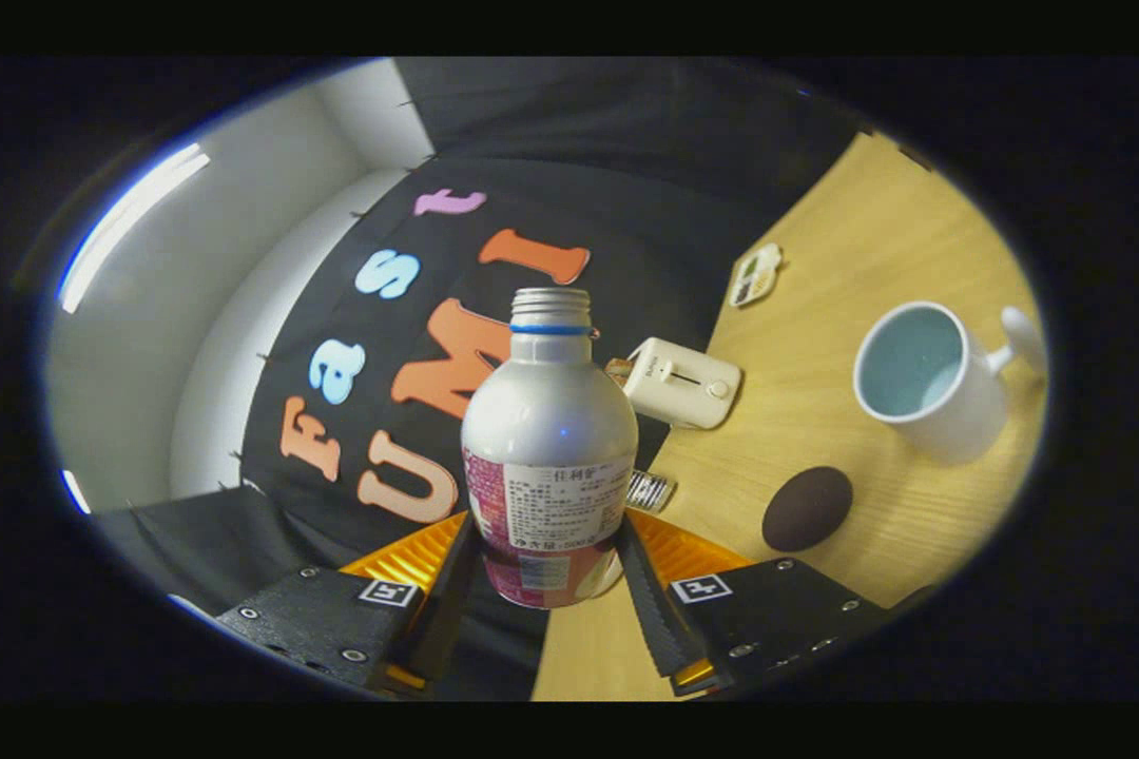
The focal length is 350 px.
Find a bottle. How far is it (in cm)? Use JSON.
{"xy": [547, 425], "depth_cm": 9.7}
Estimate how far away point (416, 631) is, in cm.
6.1
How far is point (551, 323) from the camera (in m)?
0.101
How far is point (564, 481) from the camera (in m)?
0.098
